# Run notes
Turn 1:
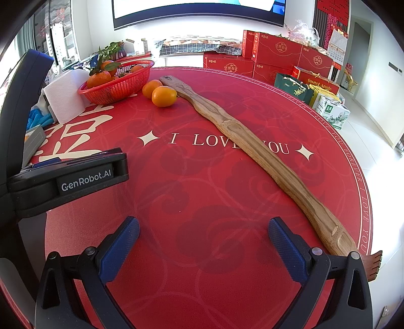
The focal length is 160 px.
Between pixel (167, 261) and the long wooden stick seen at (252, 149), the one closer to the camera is pixel (167, 261).
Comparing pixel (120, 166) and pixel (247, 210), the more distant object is pixel (247, 210).
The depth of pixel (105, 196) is 12.6 cm.
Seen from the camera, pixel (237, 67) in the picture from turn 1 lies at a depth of 107.2 cm.
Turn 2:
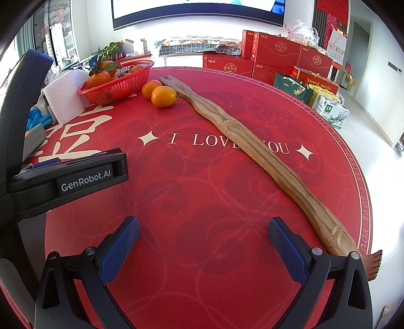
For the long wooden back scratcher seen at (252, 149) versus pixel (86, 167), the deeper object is the long wooden back scratcher seen at (252, 149).
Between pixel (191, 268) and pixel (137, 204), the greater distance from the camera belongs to pixel (137, 204).
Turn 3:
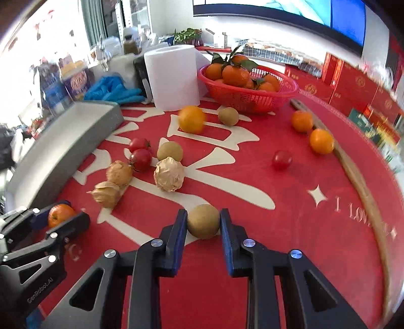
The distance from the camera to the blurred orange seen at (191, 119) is 17.9 cm.
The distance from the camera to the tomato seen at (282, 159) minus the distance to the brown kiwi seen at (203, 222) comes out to 4.3 cm.
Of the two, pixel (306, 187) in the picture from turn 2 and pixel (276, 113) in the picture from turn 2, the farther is pixel (276, 113) in the picture from turn 2.
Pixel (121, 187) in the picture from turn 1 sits 13.3 cm from the camera.
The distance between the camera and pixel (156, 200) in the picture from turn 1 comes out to 12.5 cm.
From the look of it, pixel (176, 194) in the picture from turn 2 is 12.9 cm from the camera.
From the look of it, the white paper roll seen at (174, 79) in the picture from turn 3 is 19.6 cm from the camera.
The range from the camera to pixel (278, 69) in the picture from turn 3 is 103.7 cm.
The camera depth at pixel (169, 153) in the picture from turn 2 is 15.8 cm.
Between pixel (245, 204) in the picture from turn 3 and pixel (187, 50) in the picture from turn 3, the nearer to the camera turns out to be pixel (245, 204) in the picture from turn 3.
